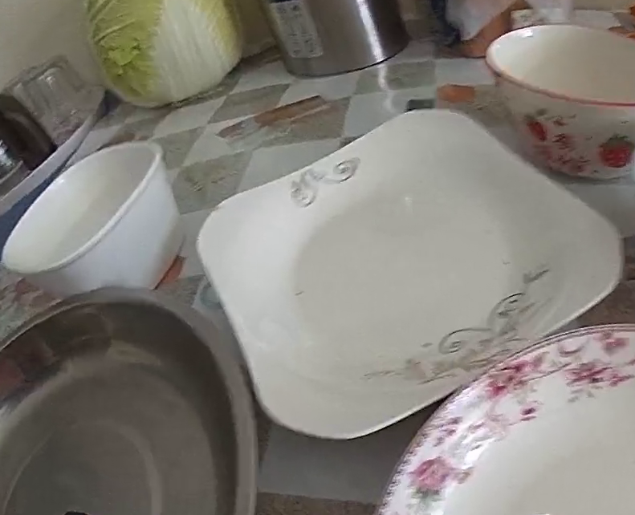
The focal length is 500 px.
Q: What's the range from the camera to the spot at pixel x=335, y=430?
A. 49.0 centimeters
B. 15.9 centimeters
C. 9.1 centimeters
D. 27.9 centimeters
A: B.
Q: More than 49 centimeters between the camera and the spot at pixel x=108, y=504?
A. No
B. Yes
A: A.
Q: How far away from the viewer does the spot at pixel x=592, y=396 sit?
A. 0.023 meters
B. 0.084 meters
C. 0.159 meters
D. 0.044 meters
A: C.
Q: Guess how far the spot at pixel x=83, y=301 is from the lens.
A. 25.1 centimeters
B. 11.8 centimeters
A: A.
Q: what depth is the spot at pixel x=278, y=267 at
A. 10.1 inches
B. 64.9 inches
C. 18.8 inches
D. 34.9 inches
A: A.
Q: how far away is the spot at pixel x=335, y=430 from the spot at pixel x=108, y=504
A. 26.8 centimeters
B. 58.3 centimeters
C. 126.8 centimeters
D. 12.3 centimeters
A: D.
